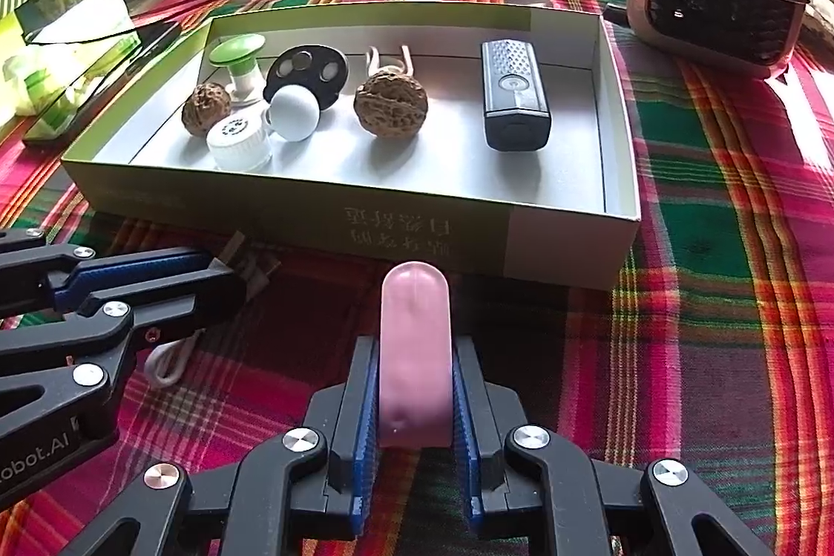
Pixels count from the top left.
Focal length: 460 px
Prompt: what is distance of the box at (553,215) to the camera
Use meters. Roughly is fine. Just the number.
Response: 0.12

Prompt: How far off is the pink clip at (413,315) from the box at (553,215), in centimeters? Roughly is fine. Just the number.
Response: 5

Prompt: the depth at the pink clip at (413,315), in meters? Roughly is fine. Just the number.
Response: 0.11

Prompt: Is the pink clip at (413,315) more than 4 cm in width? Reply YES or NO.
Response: NO

